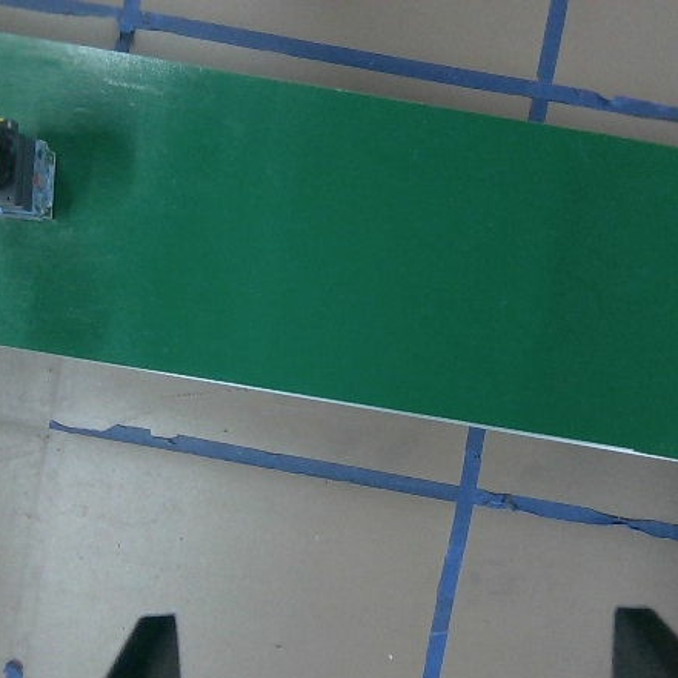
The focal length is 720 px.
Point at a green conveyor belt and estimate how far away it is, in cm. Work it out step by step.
Pixel: (282, 237)
Edges: (310, 393), (360, 96)
Size in pixels = √((360 − 310)² + (393 − 96)²) = 301 px
Actual size ≈ 14.6 cm
Depth = focal length × actual size ÷ size in pixels = 720 × 14.6 ÷ 301 = 34.9 cm
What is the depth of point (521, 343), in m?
0.351
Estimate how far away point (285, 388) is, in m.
0.351
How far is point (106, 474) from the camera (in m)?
0.425
